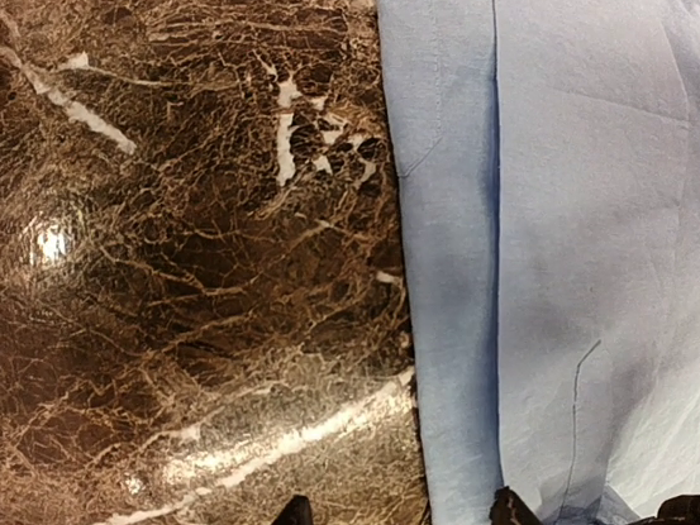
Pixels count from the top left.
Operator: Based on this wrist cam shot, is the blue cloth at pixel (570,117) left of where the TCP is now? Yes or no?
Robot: no
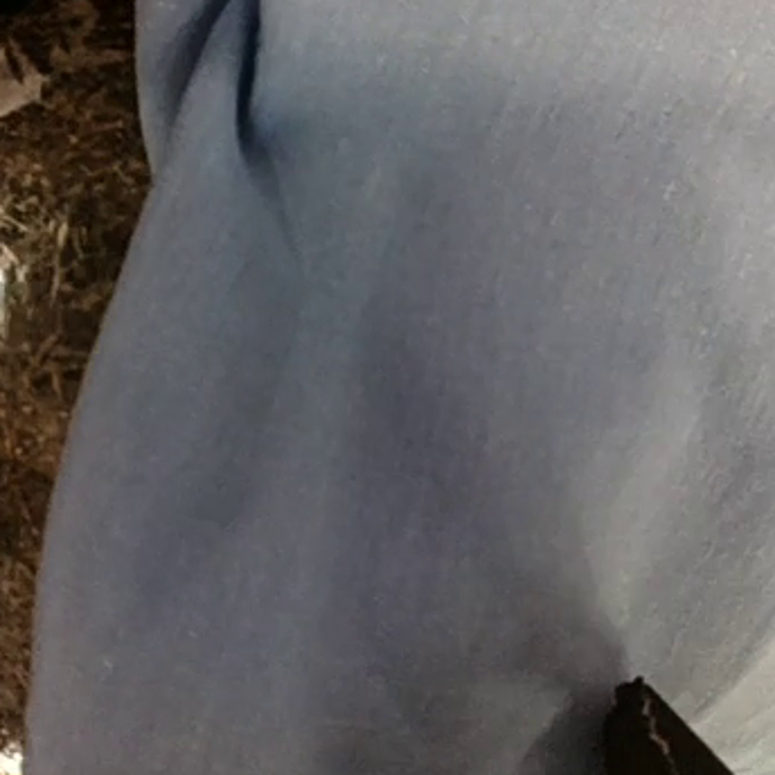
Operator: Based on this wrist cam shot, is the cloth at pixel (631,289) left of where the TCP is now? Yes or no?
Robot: no
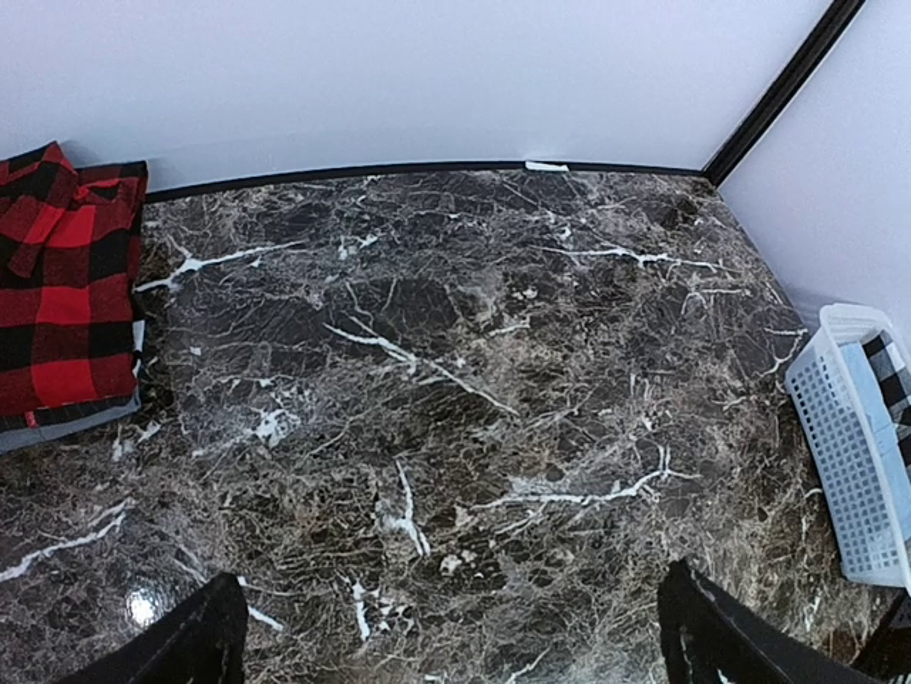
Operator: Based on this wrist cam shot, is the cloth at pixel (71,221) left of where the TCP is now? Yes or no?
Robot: yes
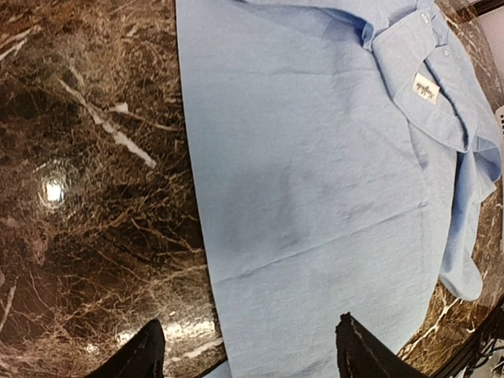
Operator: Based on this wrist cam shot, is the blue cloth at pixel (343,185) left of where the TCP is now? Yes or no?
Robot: no
